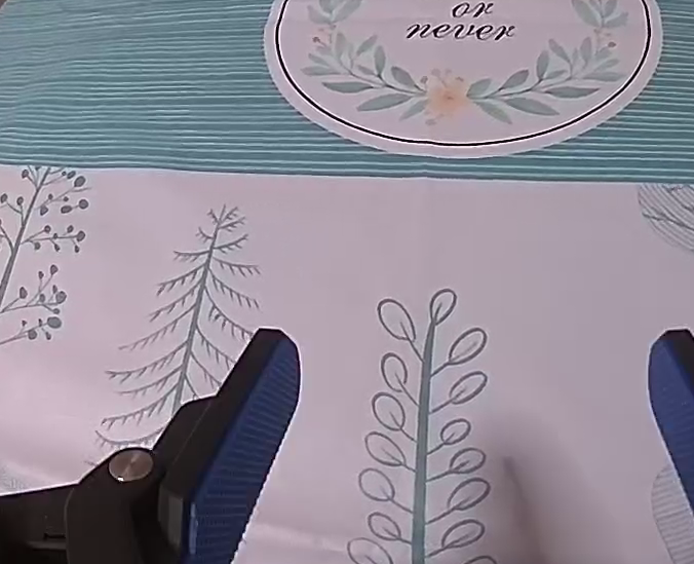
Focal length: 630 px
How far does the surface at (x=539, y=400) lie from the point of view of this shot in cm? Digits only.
19.2
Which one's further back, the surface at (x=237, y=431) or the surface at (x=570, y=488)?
surface at (x=570, y=488)
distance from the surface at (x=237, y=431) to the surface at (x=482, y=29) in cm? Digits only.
25.3
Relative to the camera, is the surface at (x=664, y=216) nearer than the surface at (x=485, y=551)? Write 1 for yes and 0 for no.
0
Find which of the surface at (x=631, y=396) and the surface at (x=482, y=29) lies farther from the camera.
surface at (x=482, y=29)
